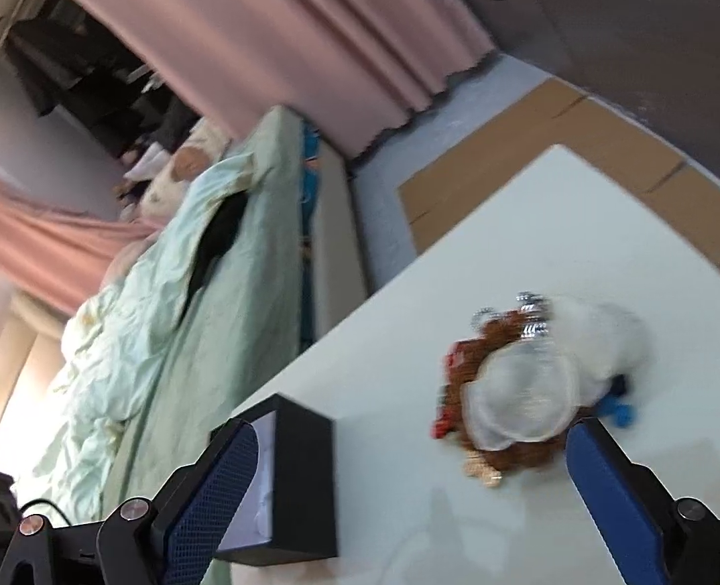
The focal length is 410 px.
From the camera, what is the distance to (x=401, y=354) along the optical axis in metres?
0.308

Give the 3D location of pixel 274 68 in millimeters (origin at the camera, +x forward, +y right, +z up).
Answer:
(1401, -348, 855)

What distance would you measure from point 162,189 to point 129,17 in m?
0.841

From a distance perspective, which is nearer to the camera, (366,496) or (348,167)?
(366,496)

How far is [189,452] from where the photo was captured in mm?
485

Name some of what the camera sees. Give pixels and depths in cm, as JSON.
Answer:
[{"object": "box", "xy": [297, 493], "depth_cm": 25.4}]

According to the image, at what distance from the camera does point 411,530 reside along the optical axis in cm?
22.0

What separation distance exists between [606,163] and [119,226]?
2.016 m

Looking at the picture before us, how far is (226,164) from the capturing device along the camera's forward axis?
2.948ft

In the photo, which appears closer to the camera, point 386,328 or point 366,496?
point 366,496

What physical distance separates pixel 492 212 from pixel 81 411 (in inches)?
41.11

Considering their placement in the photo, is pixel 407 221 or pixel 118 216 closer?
pixel 407 221

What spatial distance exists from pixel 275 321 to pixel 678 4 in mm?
799

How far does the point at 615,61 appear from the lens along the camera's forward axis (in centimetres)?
66.7

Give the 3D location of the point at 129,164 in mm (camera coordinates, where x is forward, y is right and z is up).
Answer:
(2313, -1523, 837)

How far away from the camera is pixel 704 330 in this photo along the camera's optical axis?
5.92 inches

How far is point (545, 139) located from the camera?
99.1cm

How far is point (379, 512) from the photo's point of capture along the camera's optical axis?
9.61 inches
